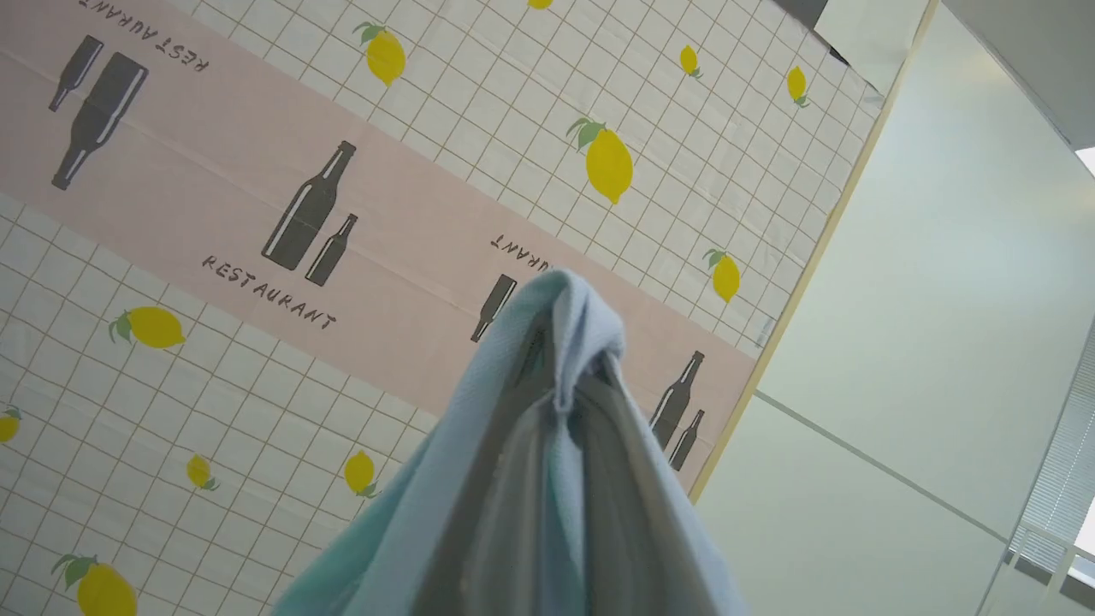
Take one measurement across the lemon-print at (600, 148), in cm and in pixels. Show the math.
Physical span ≈ 12.1 cm
Edge pixels: (585, 118), (622, 193)
Span in pixels = √((622 - 585)² + (193 - 118)²) = 84 px
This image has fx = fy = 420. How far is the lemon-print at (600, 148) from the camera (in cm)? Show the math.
Depth = focal length × physical span / span in pixels = 420 × 12.1 / 84 = 60.5 cm
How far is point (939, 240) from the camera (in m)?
0.784
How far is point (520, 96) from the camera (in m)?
0.591
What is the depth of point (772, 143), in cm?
66.3
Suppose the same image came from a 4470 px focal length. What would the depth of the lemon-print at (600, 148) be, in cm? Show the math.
Depth = focal length × physical span / span in pixels = 4470 × 12.1 / 84 = 643.9 cm
